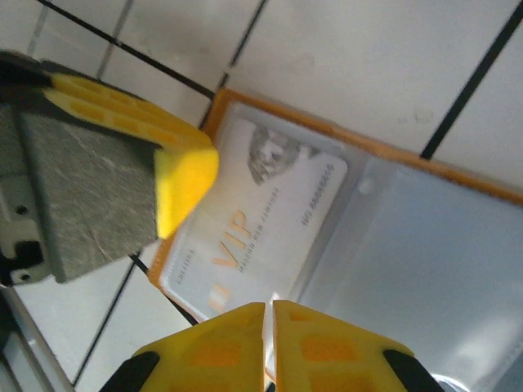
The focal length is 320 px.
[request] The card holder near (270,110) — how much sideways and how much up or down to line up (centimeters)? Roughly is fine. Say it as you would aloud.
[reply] Zero centimetres to the right; four centimetres up.
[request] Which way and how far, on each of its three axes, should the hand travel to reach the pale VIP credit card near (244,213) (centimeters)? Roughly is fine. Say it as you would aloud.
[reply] One centimetre to the left; zero centimetres up; six centimetres forward.
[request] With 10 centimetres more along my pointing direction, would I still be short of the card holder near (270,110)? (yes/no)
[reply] No.
